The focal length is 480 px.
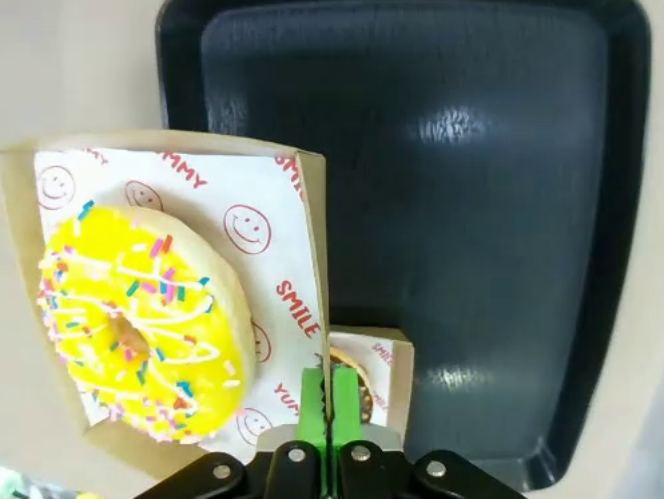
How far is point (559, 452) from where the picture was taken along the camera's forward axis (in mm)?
346

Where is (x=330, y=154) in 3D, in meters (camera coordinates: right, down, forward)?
(-0.001, -0.057, 0.291)

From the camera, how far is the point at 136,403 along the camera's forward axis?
0.161 m

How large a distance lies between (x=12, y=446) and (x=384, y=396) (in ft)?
1.556

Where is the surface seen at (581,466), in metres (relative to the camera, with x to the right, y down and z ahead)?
(0.233, 0.197, 0.376)

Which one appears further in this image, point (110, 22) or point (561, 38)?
point (110, 22)

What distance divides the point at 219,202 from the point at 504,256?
8.52 inches

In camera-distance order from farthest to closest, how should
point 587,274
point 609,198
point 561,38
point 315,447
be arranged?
1. point 587,274
2. point 609,198
3. point 561,38
4. point 315,447

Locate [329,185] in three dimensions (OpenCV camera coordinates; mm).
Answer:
(-2, -40, 298)

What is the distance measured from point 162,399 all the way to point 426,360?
8.84 inches

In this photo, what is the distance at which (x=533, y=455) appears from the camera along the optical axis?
0.367 metres

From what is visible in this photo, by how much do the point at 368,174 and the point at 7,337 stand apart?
37.7cm

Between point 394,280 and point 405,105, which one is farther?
point 394,280

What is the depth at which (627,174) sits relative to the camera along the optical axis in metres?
0.255

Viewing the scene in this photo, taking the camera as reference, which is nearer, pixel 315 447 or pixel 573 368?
pixel 315 447

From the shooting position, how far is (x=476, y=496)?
8.5 centimetres

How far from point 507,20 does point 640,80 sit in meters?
0.086

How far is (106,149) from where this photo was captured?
0.478ft

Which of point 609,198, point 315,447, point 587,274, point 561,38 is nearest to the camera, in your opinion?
point 315,447

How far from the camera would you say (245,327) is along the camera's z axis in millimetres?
147

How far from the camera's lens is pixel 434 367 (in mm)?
341

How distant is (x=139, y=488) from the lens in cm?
45.8

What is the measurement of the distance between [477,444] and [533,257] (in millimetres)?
170
